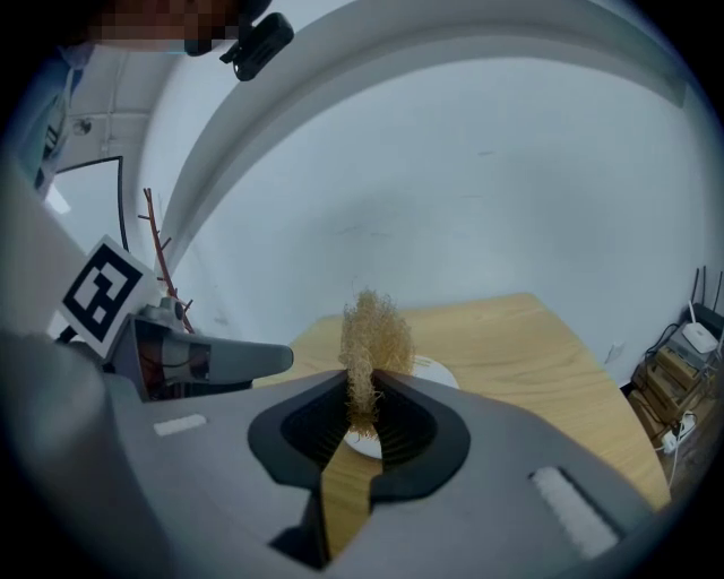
Question: What depth does the camera see the plate at x=430, y=371 at? Round it.
Answer: ~22 centimetres.

Question: depth from camera for pixel x=270, y=176
Round it.
Answer: ~45 centimetres.

Question: I need to know which is nearer the camera, pixel x=364, y=208 or pixel x=318, y=285.
Answer: Pixel x=364, y=208.

Question: depth from camera for pixel x=225, y=373
Round it.
Answer: ~9 centimetres.

Question: How much farther into the scene does pixel x=325, y=278 lie than pixel x=324, y=175? Round it.
Answer: ~11 centimetres.

Question: i need the depth for pixel x=378, y=248
Round it.
Answer: ~42 centimetres.

